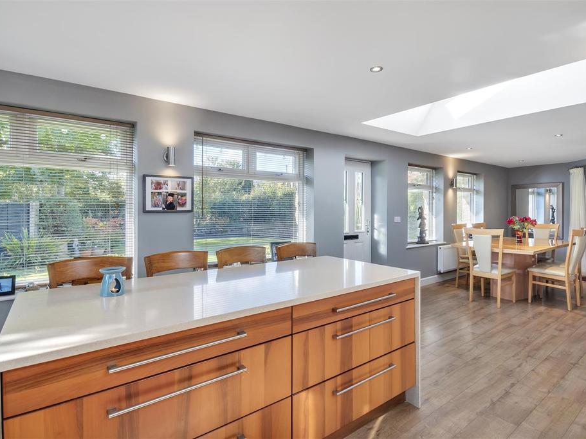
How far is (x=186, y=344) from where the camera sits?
126cm

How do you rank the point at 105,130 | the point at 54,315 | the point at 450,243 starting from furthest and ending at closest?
the point at 450,243 → the point at 105,130 → the point at 54,315

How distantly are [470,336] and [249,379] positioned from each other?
2.81m

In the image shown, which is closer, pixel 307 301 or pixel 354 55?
pixel 307 301

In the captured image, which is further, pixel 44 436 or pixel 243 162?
pixel 243 162

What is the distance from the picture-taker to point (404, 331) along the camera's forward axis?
2.03 meters

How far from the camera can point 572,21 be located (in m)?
1.68

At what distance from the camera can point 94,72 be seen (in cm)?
245

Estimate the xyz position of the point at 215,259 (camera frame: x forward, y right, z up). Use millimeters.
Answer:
(3617, -866, -451)

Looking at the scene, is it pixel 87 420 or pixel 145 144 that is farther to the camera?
pixel 145 144

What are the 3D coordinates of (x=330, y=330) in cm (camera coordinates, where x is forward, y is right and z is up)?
(168, 20, -59)

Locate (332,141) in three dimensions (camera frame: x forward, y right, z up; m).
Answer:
(4.33, 0.55, 1.08)

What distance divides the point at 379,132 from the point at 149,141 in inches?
109

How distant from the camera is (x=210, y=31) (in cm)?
188

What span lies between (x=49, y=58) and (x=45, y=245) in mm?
1466

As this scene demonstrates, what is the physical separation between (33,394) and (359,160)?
468cm

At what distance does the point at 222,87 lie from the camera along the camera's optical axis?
2.72m

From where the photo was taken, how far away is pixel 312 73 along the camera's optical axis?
2423 millimetres

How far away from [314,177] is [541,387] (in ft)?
10.00

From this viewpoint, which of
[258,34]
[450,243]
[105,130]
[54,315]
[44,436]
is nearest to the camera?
[44,436]

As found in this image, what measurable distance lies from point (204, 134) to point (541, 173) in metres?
7.36

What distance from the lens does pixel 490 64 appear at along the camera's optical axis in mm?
2198

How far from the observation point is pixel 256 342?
143 cm
